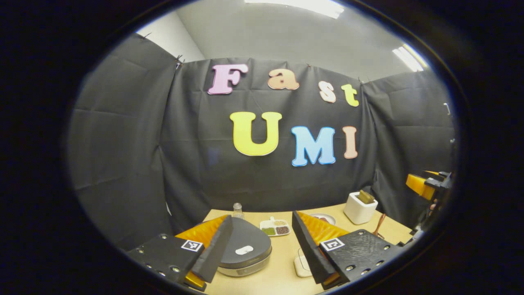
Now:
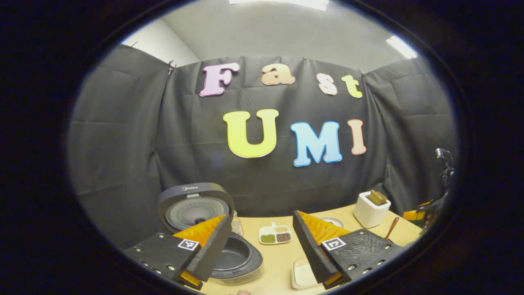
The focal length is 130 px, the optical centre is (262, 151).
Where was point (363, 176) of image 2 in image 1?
[353, 178]
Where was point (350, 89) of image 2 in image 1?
[348, 97]
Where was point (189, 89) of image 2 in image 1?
[197, 85]
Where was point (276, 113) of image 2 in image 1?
[280, 116]
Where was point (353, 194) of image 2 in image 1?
[344, 193]
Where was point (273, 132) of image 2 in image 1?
[275, 134]
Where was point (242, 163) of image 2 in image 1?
[244, 160]
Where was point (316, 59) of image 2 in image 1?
[319, 67]
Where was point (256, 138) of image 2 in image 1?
[260, 138]
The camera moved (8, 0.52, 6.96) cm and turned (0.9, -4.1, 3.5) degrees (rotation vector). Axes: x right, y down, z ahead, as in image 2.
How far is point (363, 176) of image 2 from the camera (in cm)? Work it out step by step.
Match in image 1: (353, 178)
Lens distortion: too large to triangulate
Estimated depth ≈ 82.4 cm
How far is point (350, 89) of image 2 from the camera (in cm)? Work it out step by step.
Match in image 1: (348, 97)
Lens distortion: too large to triangulate
Estimated depth ≈ 81.1 cm
